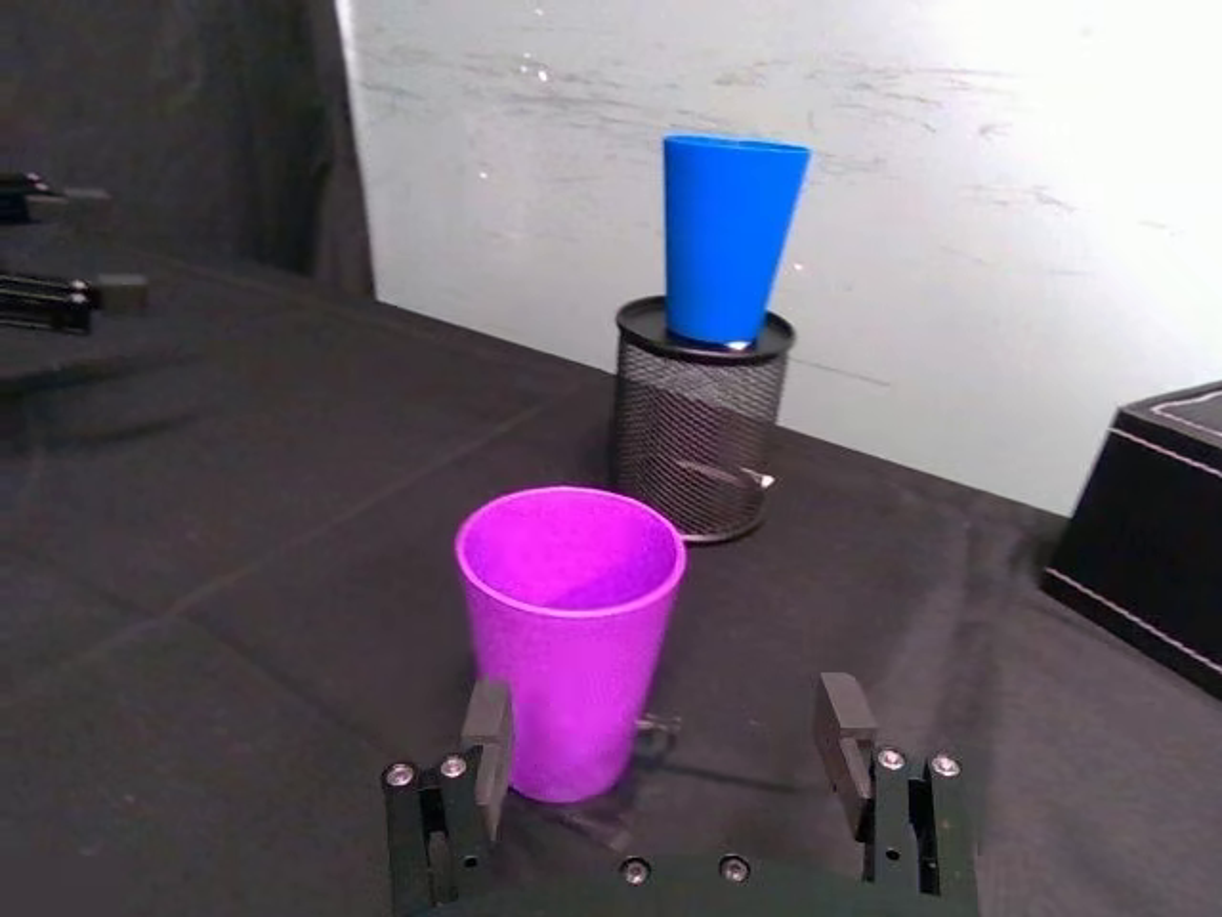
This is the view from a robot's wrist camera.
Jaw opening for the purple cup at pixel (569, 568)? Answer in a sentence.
It measures about 53 millimetres.
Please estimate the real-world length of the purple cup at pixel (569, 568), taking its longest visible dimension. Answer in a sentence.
It comes to about 95 millimetres.
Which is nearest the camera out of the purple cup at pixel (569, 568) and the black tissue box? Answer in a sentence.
Pretty sure it's the purple cup.
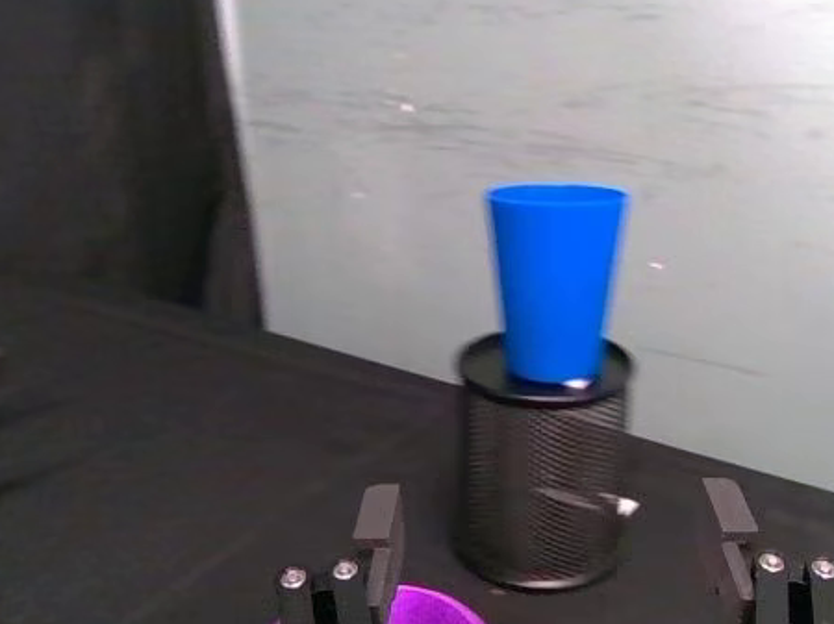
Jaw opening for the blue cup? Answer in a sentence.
It measures about 48 millimetres.
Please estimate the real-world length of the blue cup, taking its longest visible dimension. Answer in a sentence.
It comes to about 96 millimetres.
